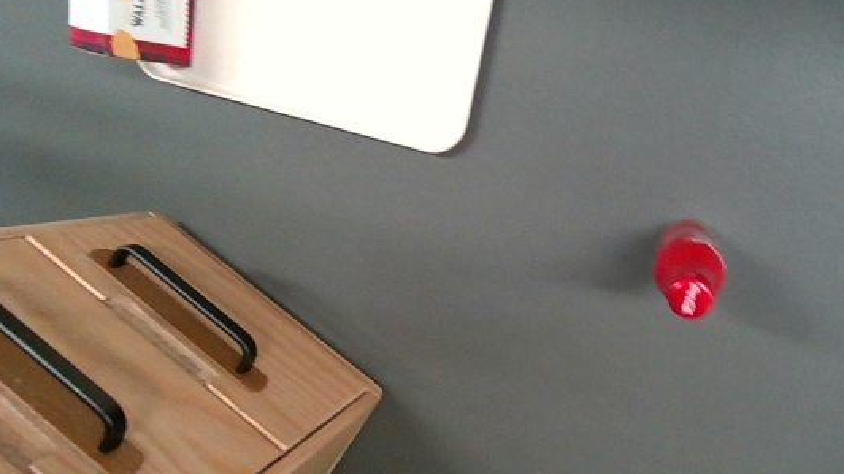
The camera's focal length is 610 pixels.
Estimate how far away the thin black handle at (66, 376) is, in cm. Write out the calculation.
Physical span ~ 11.9 cm
Edge pixels: (14, 315), (121, 441)
Apparent span = sqrt((121 - 14)**2 + (441 - 315)**2) = 165 px
Depth = focal length * physical span / apparent span = 610 * 11.9 / 165 = 44.0 cm
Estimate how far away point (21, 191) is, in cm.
74.6
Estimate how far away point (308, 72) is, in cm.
61.0
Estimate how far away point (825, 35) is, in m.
0.492
